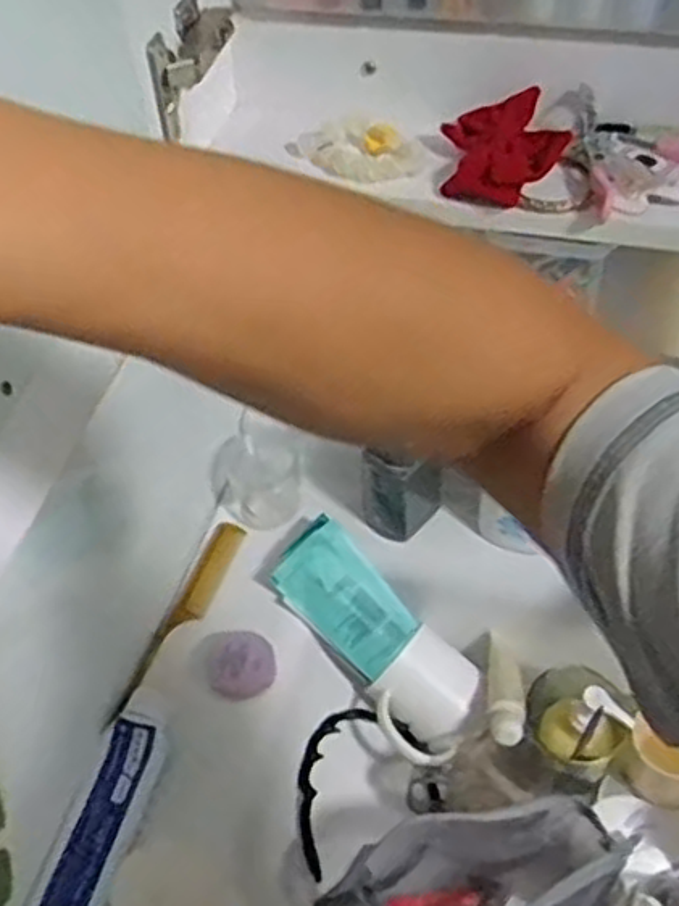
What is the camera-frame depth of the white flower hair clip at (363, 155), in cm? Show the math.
Edges: (288, 144), (420, 170)
Real size parallel to the image plane ≈ 8.4 cm
Size in the image = √((420 - 288)² + (170 - 144)²) = 135 px
Focal length ≈ 970 px
Distance = focal length · real size / size in the image = 970 · 8.4 / 135 = 60.4 cm
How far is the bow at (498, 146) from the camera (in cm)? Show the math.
Edges: (443, 135), (573, 135)
Real size parallel to the image plane ≈ 7.9 cm
Size in the image = 573 - 443 = 130 px
Distance = focal length · real size / size in the image = 970 · 7.9 / 130 = 58.9 cm
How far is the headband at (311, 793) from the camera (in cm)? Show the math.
Edges: (405, 728), (304, 863)
Real size parallel to the image plane ≈ 13.7 cm
Size in the image = √((405 - 304)² + (863 - 728)²) = 169 px
Distance = focal length · real size / size in the image = 970 · 13.7 / 169 = 78.6 cm
